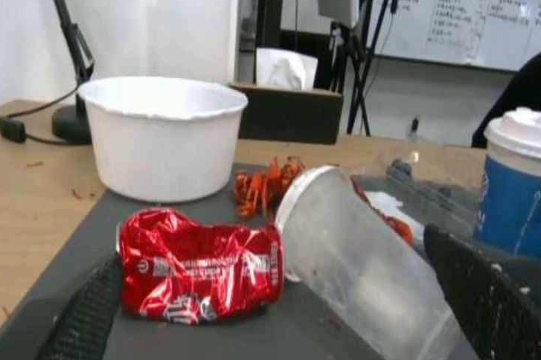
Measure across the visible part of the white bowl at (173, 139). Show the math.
Actual size ~ 17.8 cm
Edge pixels: (92, 137), (235, 142)
Apparent size = sqrt((235 - 92)**2 + (142 - 137)**2) = 143 px
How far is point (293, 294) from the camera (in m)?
0.330
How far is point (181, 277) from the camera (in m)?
0.289
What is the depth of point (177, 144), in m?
0.418
